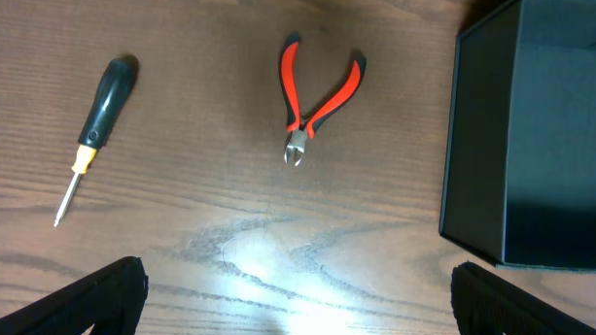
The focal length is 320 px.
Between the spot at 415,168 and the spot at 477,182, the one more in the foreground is the spot at 477,182.
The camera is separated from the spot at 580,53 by 281 mm.
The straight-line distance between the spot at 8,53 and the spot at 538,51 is 462 mm.
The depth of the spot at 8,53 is 266 mm.
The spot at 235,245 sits 278 mm from the camera.
